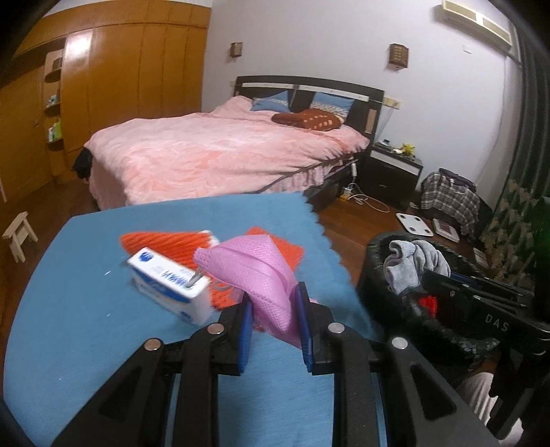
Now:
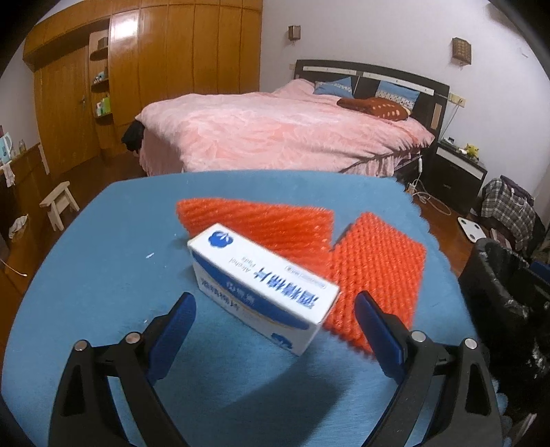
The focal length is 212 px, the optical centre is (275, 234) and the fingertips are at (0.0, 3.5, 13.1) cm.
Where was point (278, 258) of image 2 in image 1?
[177, 265]
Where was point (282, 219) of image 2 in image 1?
[180, 242]
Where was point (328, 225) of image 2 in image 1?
[207, 243]
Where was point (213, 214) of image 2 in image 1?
[143, 242]
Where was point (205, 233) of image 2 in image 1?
[137, 254]
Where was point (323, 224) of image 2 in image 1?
[203, 242]
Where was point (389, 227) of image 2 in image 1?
[270, 236]
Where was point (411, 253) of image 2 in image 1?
[287, 253]
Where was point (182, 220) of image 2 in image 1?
[125, 248]
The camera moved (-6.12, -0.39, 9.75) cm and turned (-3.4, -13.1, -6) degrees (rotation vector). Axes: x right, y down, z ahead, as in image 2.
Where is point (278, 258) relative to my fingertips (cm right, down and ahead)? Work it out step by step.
Same point in image 1: (177, 265)
Lens distortion: too large to triangulate
Depth ~ 13.6 cm
Right of the camera = (x - centre x) * depth / focal length = (278 - 275) * 13.6 / 212 = 0.2 cm
Down from the camera = (y - centre y) * depth / focal length = (258 - 234) * 13.6 / 212 = 1.5 cm
From the fingertips = (right, down, depth) - fingertips = (0.2, 1.5, 13.6) - (0.0, 3.5, 13.1) = (0.2, -2.0, 0.5) cm
If I closed now, would that point be between the fingertips? maybe
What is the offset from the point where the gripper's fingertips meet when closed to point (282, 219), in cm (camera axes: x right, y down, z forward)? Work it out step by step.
Same point in image 1: (180, 242)
Lens distortion: too large to triangulate
Depth ~ 15.1 cm
Right of the camera = (x - centre x) * depth / focal length = (282 - 275) * 15.1 / 212 = 0.5 cm
Down from the camera = (y - centre y) * depth / focal length = (219 - 234) * 15.1 / 212 = -1.1 cm
From the fingertips = (right, down, depth) - fingertips = (0.5, -1.1, 15.1) - (0.0, 3.5, 13.1) = (0.5, -4.6, 2.0) cm
If I closed now, would that point be between the fingertips? no
